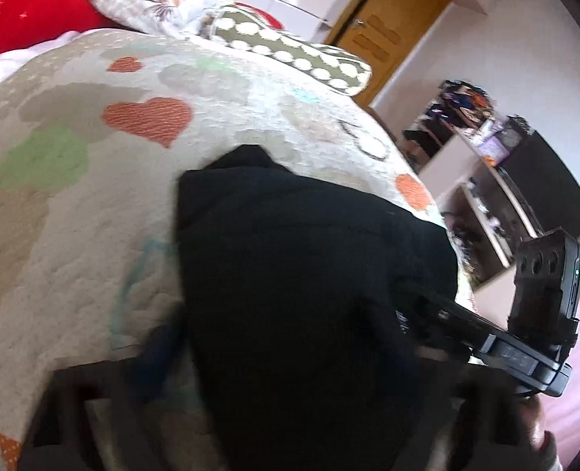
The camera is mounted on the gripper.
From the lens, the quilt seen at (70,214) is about four inches away.
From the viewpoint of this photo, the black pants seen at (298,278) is four inches away.
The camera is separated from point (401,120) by ninety-four inches.
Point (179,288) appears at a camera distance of five inches.
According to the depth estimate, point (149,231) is five inches from the camera.
